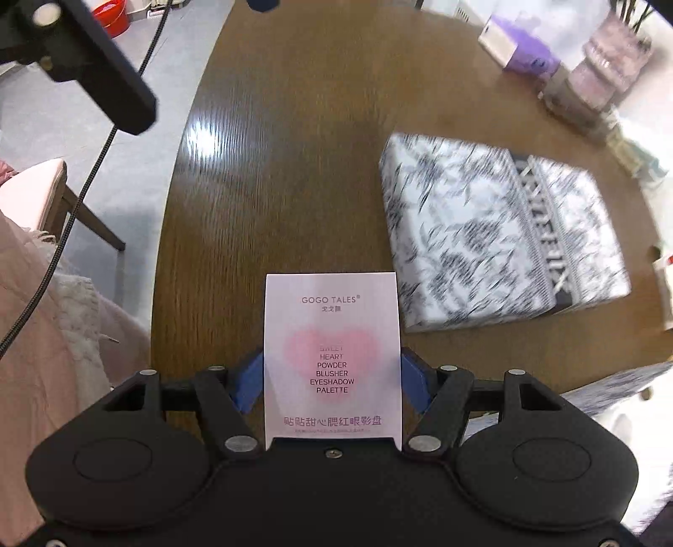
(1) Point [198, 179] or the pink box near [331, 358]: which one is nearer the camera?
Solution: pink box near [331, 358]
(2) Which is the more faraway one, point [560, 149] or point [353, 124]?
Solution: point [560, 149]
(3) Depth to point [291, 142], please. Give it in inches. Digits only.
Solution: 9.2
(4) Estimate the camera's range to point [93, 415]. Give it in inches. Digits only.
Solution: 2.2
